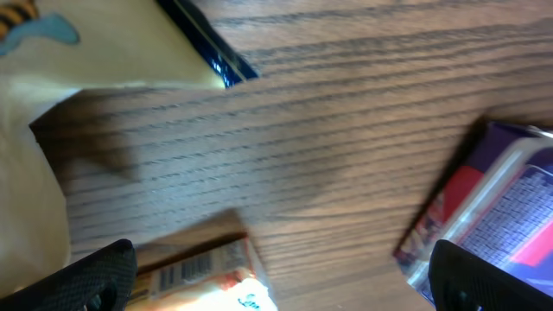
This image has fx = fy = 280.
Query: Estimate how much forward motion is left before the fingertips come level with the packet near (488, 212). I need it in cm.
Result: About 5.0cm
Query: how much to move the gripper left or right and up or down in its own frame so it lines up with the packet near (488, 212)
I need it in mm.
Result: Right by 114mm and down by 21mm
